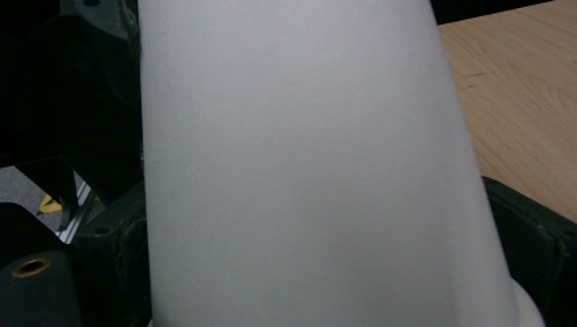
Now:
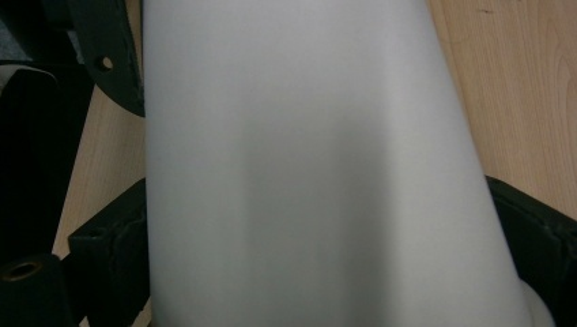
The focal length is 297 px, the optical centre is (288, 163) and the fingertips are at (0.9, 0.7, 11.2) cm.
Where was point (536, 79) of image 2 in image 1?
[546, 115]
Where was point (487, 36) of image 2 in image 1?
[481, 100]
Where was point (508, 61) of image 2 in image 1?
[510, 111]
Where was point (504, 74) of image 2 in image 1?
[512, 120]
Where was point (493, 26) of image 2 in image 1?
[482, 93]
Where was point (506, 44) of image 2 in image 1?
[501, 100]
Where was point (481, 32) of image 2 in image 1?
[474, 100]
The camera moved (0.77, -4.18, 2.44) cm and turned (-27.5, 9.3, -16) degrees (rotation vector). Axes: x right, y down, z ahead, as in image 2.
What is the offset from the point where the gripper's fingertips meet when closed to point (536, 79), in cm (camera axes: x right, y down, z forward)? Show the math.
Same point in image 1: (546, 115)
Lens distortion: small
Corrected for the turn = (546, 115) rotated by (27.5, -9.3, 16) degrees = (522, 39)
Shift in y = 39 - 79 = -40 px
Pixels from centre = 39 - 163 = -124 px
Depth = (focal length · move down - pixels from centre · move ahead) / shift = (297 · (-4.18) - (-124) · 2.44) / (-40) = (-1241.46 - (-302.56)) / (-40) = -938.9 / (-40) = 23.5 cm
Right of the camera ≈ 19.9 cm
Down from the camera ≈ -6.6 cm
From the fingertips = (right, down, depth) - fingertips = (19.9, -6.6, 23.5) - (0.9, 0.7, 11.2) = (19.0, -7.3, 12.3) cm
If I closed now, would that point be between the fingertips? no
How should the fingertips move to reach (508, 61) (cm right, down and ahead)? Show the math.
Same point in image 1: (510, 111)
Lens distortion: small
Corrected for the turn = (510, 111) rotated by (27.5, -9.3, 16) degrees = (496, 23)
Shift in y = 23 - 61 = -38 px
Pixels from centre = 23 - 163 = -140 px
Depth = (focal length · move down - pixels from centre · move ahead) / shift = (297 · (-4.18) - (-140) · 2.44) / (-38) = (-1241.46 - (-341.6)) / (-38) = -899.86 / (-38) = 23.7 cm
Right of the camera ≈ 17.8 cm
Down from the camera ≈ -8.1 cm
From the fingertips = (right, down, depth) - fingertips = (17.8, -8.1, 23.7) - (0.9, 0.7, 11.2) = (16.9, -8.8, 12.5) cm
If I closed now, would that point be between the fingertips? no
